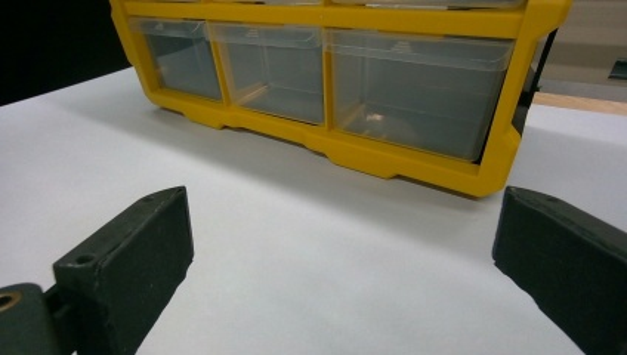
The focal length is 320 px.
- Find the distance between the surface at [77, 49] and the surface at [83, 129].
- approx. 104.8 cm
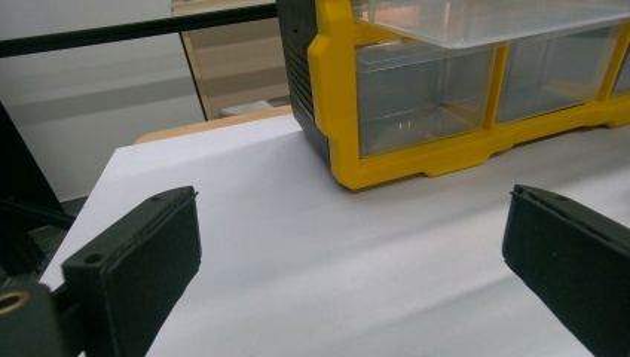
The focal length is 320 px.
- Find the distance between the surface at [174, 152] and the surface at [275, 21].
- approx. 110.9 cm
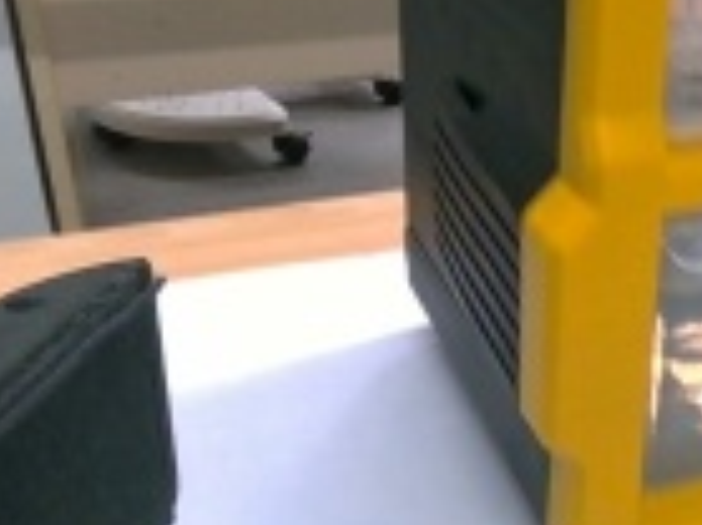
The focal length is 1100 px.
- Find the distance between the surface at [128, 411] and the surface at [103, 482].
- approx. 0.6 cm
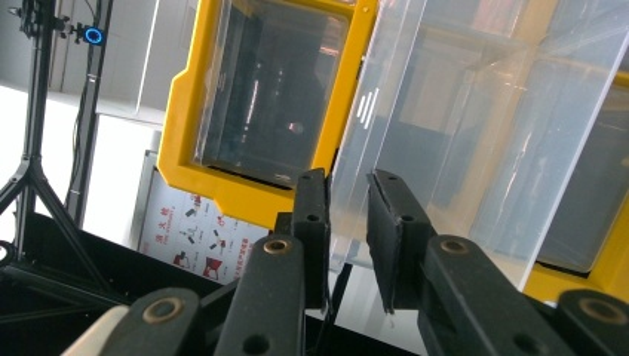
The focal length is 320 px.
- Find the distance between the surface at [85, 238] and the surface at [206, 17].
- approx. 147.7 cm
